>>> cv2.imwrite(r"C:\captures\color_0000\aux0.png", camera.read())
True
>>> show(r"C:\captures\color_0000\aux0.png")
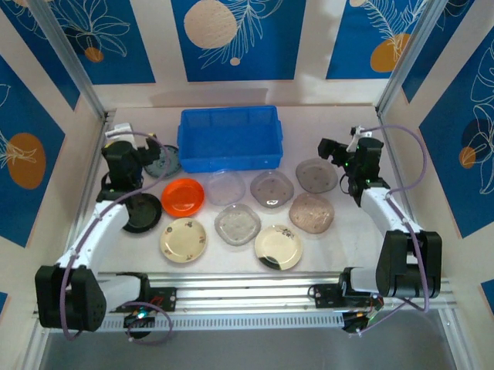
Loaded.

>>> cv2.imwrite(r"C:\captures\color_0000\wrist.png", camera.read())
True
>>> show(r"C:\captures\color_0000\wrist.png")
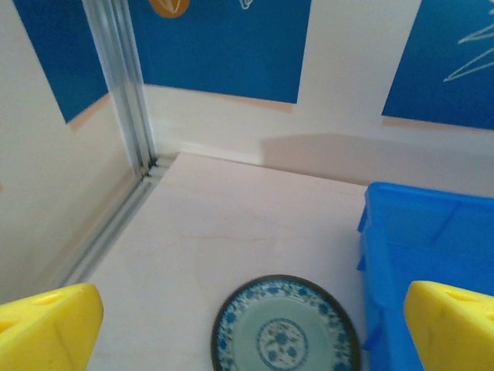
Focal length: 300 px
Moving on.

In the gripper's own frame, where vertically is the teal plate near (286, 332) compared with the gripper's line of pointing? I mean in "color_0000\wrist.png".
21.0 cm down
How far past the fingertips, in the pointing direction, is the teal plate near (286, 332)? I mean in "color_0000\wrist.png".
roughly 15.4 cm
